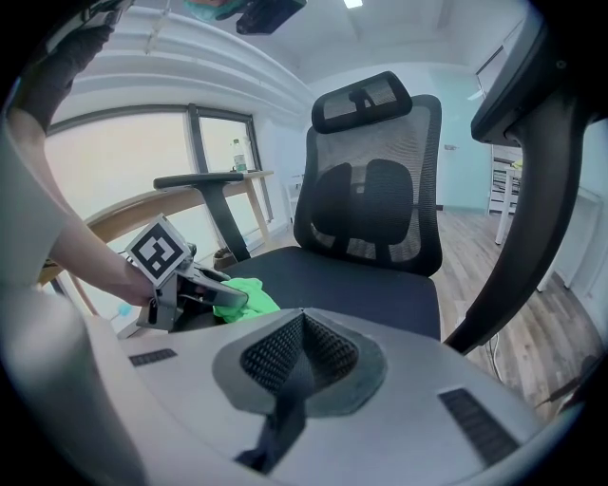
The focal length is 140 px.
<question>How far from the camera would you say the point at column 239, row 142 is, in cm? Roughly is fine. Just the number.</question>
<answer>71</answer>
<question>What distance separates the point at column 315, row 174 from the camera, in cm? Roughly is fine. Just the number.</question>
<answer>52</answer>
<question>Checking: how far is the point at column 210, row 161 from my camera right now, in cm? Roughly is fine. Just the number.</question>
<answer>141</answer>
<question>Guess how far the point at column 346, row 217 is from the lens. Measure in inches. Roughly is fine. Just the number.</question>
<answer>17</answer>
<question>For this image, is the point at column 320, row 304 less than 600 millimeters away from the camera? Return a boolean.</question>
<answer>True</answer>
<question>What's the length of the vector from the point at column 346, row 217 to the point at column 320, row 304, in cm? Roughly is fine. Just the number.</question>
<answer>28</answer>
